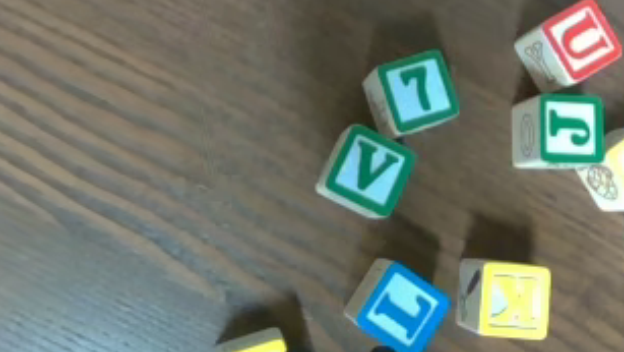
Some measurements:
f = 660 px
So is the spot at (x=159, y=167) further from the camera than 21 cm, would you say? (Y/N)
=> Y
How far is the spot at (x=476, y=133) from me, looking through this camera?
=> 30.8 cm
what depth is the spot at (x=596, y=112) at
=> 28.4 cm
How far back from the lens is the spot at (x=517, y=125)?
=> 30.2 cm
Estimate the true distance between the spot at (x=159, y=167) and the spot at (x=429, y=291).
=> 12.7 cm
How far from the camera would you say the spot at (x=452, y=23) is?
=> 31.0 cm
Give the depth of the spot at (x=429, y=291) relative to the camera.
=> 27.1 cm
